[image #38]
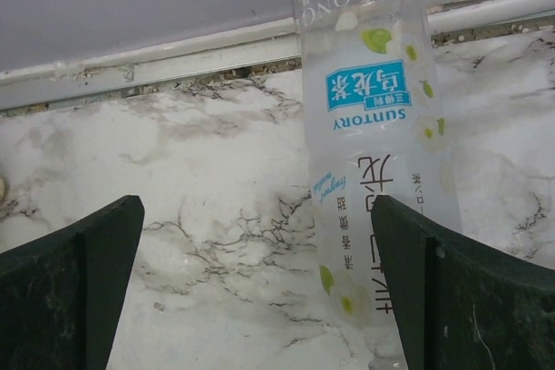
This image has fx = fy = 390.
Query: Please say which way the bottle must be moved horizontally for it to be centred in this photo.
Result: Left.
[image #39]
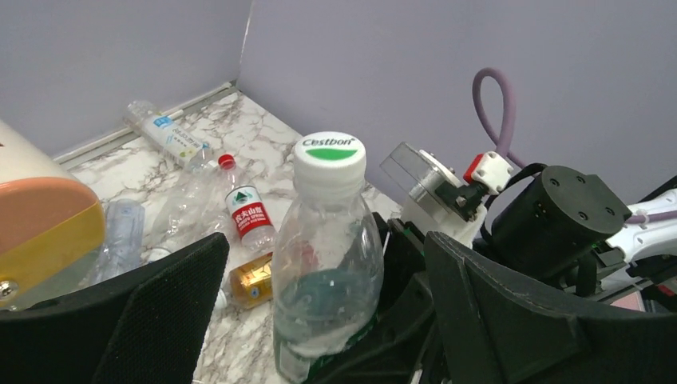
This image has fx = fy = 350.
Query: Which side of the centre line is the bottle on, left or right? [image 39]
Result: Left.
